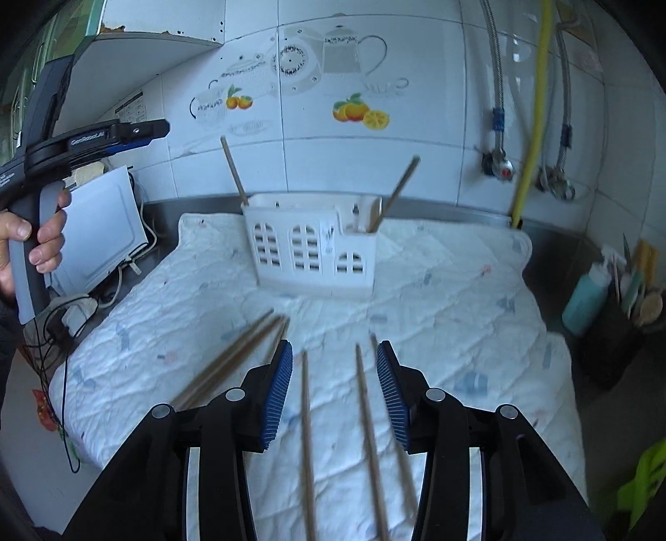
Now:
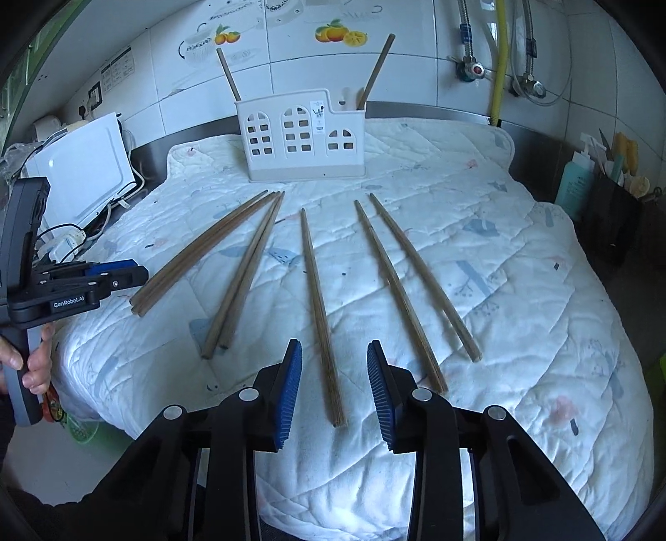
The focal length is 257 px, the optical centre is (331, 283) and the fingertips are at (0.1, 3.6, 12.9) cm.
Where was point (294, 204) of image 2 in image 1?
[298, 338]
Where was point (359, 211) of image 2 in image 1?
[358, 361]
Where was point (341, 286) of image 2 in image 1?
[329, 458]
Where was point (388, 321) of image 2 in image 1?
[361, 494]
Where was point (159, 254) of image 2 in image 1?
[170, 373]
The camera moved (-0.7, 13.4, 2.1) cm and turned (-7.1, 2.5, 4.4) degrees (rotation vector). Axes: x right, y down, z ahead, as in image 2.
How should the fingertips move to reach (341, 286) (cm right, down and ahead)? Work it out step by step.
In image 1: (329, 458)
Lens distortion: too large to triangulate
Depth: about 19.6 cm
Right of the camera = (x - centre x) * depth / focal length = (341 - 331) * 19.6 / 257 = 0.8 cm
Down from the camera = (y - centre y) * depth / focal length = (286 - 283) * 19.6 / 257 = 0.2 cm
From the fingertips = (right, down, depth) - fingertips = (0.8, 0.2, 19.6) - (0.1, 3.6, 12.9) = (0.7, -3.4, 6.7) cm
Would the fingertips close on that exact spot? no
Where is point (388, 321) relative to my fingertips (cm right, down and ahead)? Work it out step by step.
In image 1: (361, 494)
Lens distortion: too large to triangulate
Depth: about 16.8 cm
Right of the camera = (x - centre x) * depth / focal length = (388 - 331) * 16.8 / 257 = 3.7 cm
Down from the camera = (y - centre y) * depth / focal length = (321 - 283) * 16.8 / 257 = 2.5 cm
From the fingertips = (right, down, depth) - fingertips = (3.7, 2.5, 16.8) - (0.1, 3.6, 12.9) = (3.6, -1.1, 3.9) cm
Would the fingertips close on that exact spot? no
